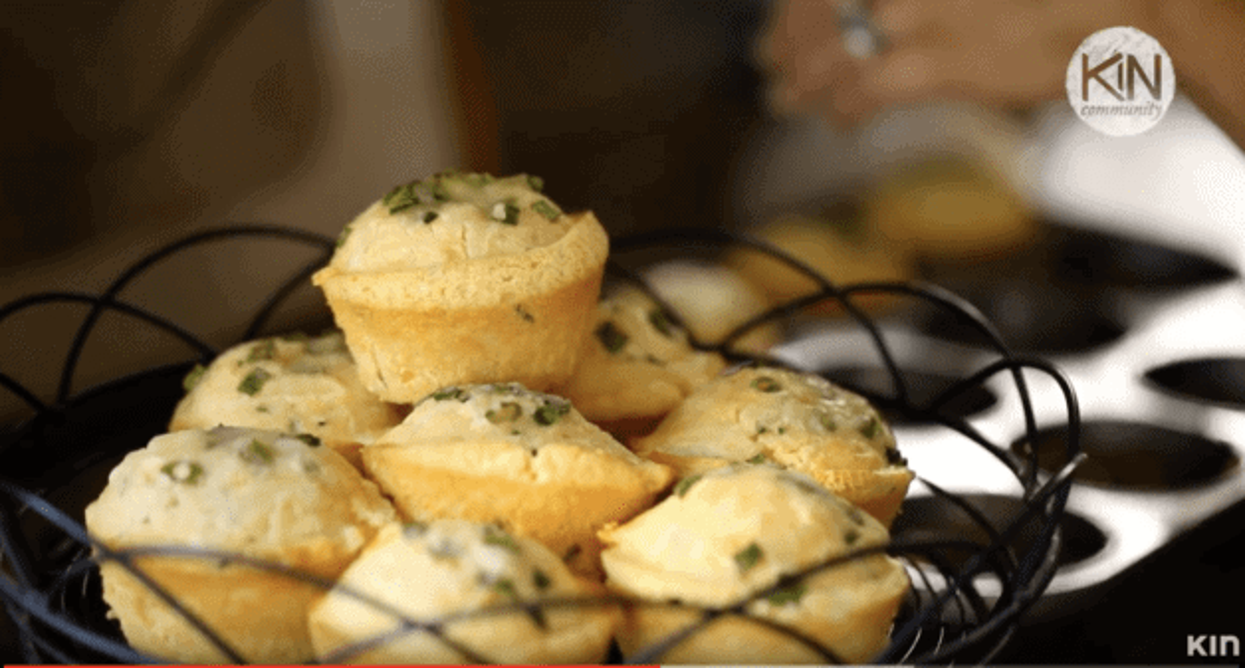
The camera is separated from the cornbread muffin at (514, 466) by 13.5 inches.
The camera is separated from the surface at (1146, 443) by 19.1 inches.
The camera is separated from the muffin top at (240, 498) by 13.0 inches.
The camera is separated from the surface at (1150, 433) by 19.2 inches.
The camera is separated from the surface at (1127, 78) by 16.2 inches.
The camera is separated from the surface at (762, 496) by 13.2 inches.
